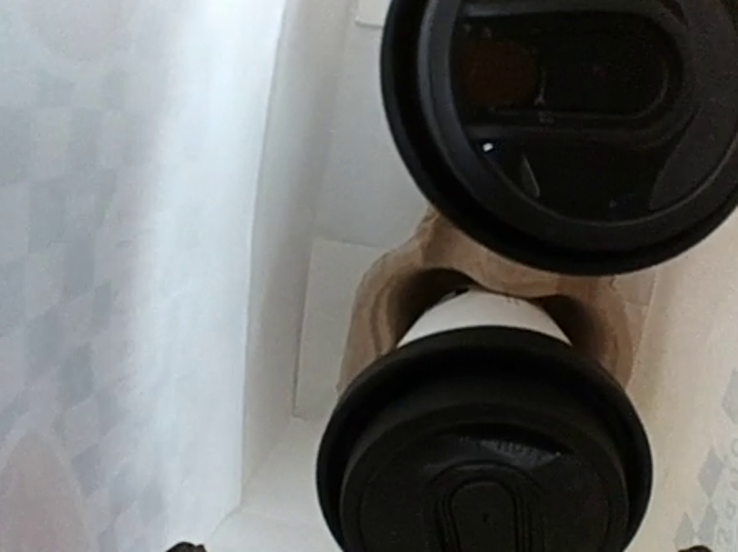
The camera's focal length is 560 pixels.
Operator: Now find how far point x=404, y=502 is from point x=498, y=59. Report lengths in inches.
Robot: approximately 4.0 inches
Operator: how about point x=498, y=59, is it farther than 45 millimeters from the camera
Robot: yes
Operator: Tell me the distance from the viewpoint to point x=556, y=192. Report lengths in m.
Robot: approximately 0.103 meters
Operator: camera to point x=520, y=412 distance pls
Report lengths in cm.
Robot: approximately 11.7 centimeters
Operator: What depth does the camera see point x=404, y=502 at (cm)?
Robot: approximately 12.7 centimeters
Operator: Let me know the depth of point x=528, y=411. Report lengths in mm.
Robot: approximately 116 millimeters
